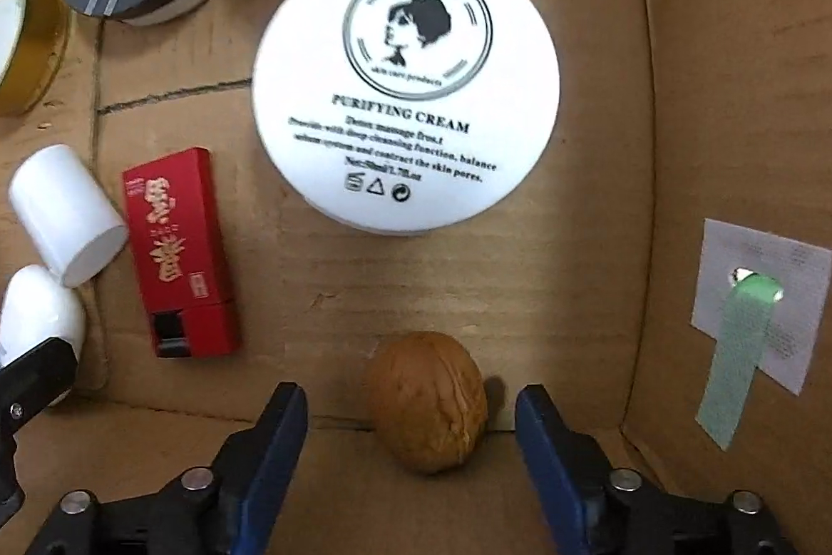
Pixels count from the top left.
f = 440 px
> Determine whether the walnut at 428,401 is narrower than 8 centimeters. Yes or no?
Yes.
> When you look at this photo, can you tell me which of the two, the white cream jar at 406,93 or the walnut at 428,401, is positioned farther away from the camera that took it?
The walnut.
